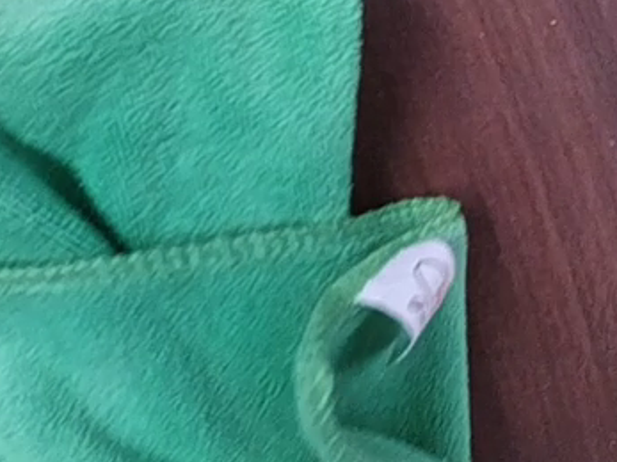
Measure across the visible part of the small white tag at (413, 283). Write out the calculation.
Actual size: about 1.2 cm
Edges: (389, 261), (438, 306)
Apparent size = sqrt((438 - 389)^2 + (306 - 261)^2) = 67 px
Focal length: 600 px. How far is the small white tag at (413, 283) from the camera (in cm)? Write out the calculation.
Distance from the camera = focal length * actual size / apparent size = 600 * 1.2 / 67 = 10.7 cm
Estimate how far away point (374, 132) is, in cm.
14.3
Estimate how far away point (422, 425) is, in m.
0.14
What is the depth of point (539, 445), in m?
0.15
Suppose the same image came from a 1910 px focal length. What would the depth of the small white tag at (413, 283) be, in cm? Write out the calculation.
Distance from the camera = focal length * actual size / apparent size = 1910 * 1.2 / 67 = 34.2 cm
